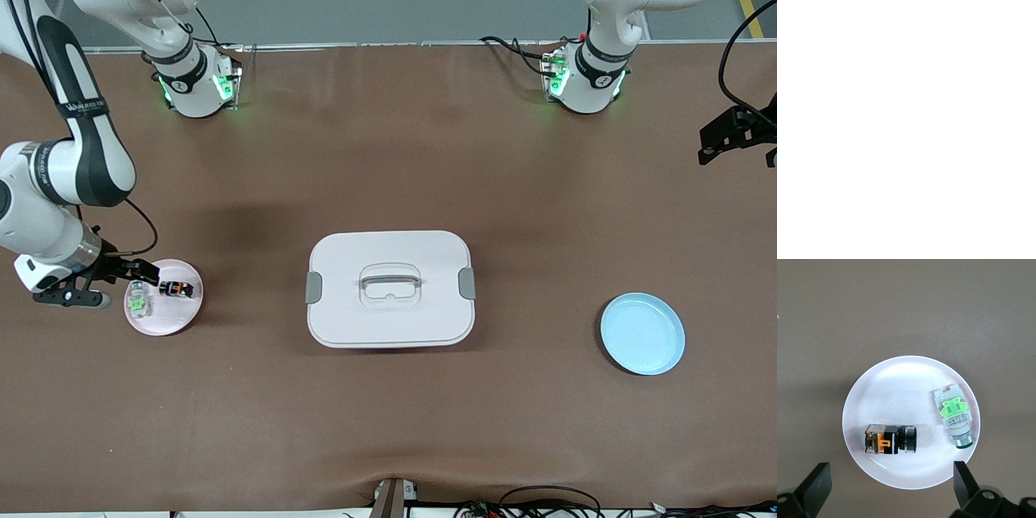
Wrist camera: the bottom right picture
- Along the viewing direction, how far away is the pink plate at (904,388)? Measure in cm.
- 28.8 cm.
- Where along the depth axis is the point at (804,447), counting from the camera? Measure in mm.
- Its depth is about 304 mm.
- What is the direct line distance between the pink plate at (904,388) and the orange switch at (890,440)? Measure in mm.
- 72 mm or so.
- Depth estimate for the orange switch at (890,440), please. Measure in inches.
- Close to 10.4 in.
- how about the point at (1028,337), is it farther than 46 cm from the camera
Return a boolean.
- False
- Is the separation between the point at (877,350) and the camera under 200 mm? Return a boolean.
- False
